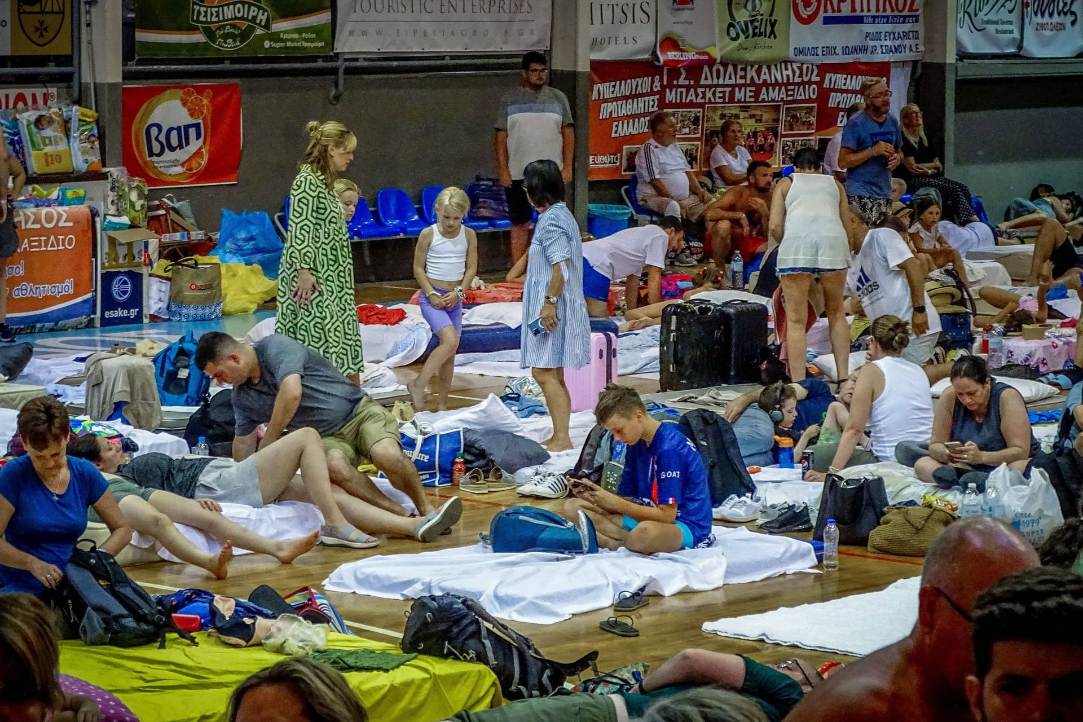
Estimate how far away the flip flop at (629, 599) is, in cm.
1296.5
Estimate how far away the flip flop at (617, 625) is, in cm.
1237.1
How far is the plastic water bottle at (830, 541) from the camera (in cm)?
1430.1
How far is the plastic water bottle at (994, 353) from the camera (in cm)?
2343.1
